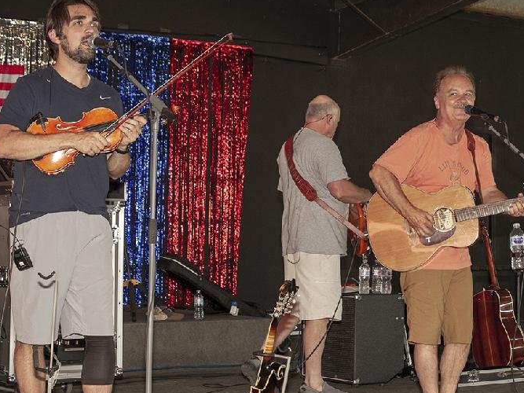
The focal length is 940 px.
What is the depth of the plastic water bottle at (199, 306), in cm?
786.7
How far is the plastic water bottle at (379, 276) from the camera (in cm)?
735.5
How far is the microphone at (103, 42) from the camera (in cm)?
354.7
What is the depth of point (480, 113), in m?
4.527
